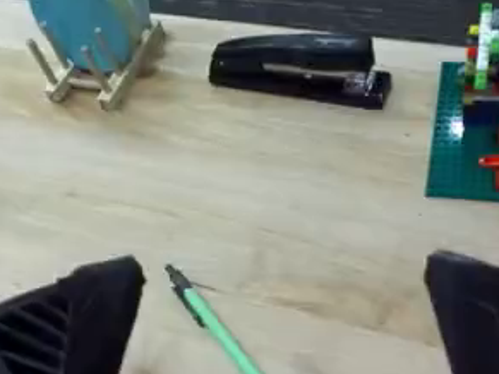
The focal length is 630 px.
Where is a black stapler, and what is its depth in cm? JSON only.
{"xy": [312, 67], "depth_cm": 58.5}
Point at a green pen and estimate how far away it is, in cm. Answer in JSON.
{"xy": [191, 299], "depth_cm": 50.0}
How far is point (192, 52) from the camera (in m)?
0.683
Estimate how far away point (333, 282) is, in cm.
49.5
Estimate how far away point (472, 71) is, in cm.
49.3
